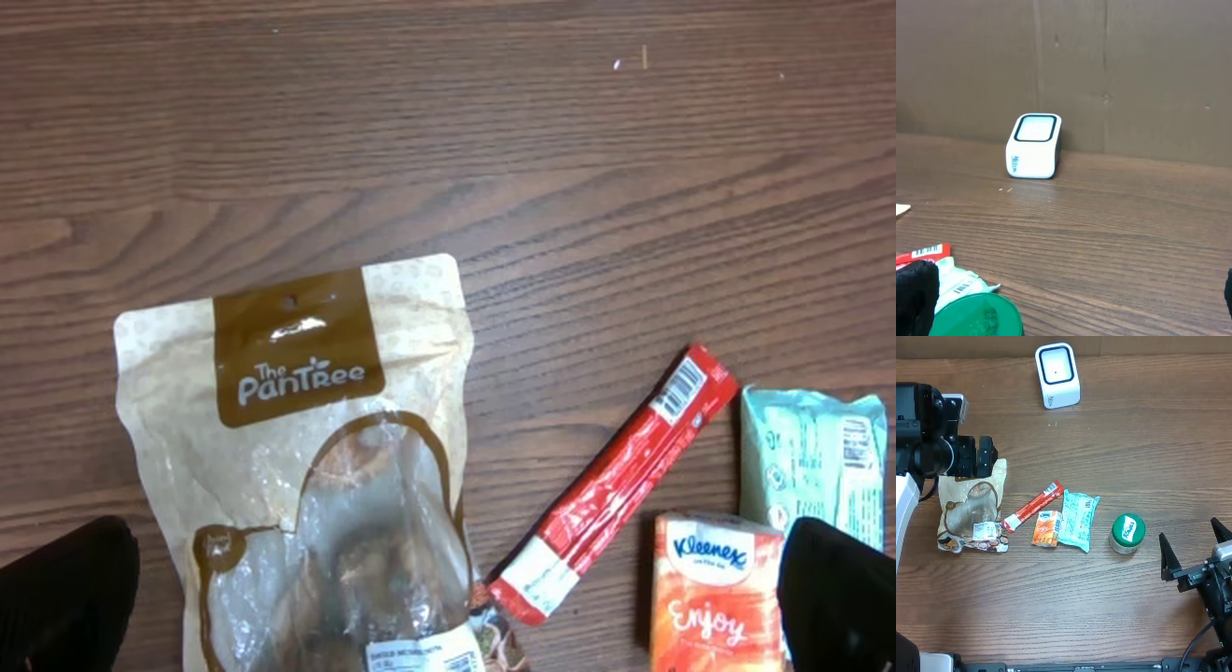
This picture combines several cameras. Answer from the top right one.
How far do you reckon the cardboard wall at pixel (1161, 64) is from the green-lidded jar at pixel (978, 317)? Answer in inches.
Answer: 20
nearer the camera? the white barcode scanner at pixel (1035, 147) or the green-lidded jar at pixel (978, 317)
Answer: green-lidded jar
Say the depth of the cardboard wall at pixel (1161, 64). Answer in inches.
Answer: 21
Give the depth of pixel (995, 151) relative to the camera. Answer in inches.
Answer: 27
What is the distance between pixel (1230, 84) and the white barcode scanner at pixel (1035, 147), measured point to point? Answer in inches.
Answer: 14
